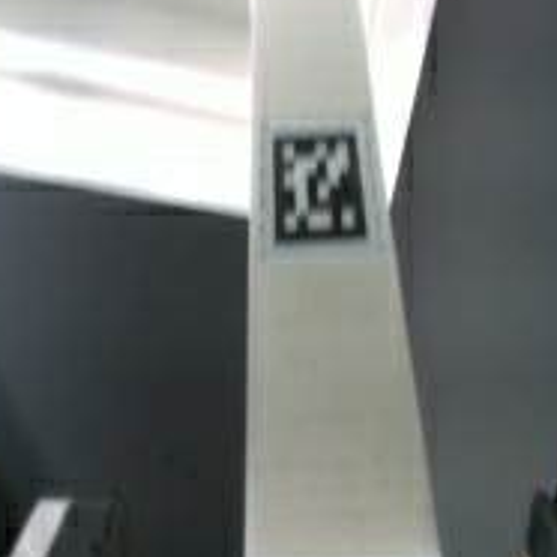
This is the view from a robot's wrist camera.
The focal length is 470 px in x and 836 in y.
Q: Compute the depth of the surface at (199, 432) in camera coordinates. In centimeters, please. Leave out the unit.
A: 30
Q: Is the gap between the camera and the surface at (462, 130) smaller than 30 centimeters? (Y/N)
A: Y.
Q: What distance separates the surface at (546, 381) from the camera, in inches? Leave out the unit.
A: 12
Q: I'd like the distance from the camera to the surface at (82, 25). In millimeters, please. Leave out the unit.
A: 167
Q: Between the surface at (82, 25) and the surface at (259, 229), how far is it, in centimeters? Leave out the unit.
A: 11
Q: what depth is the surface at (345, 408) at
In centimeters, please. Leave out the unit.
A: 8
